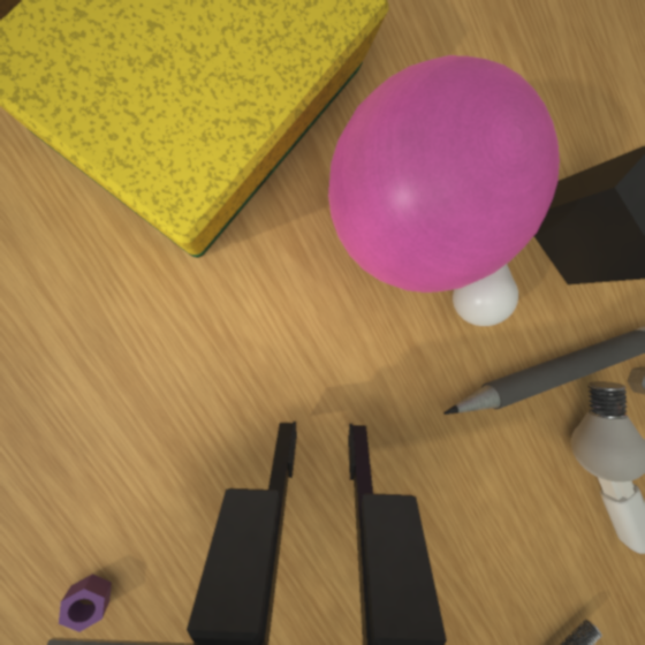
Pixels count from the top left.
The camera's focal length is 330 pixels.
distance the marker located at (553,373) and the nut located at (82,612)
Answer:
Approximately 20.6 centimetres
Which is closer: the nut located at (82,612), the ball located at (444,174)?
Answer:
The ball
Which is closer to the camera if you compare point (541,167) and the bulb located at (487,298)?
Answer:
Point (541,167)
How far is the sponge located at (180,93) from where the picture was taken?
Answer:
Approximately 9.0 centimetres
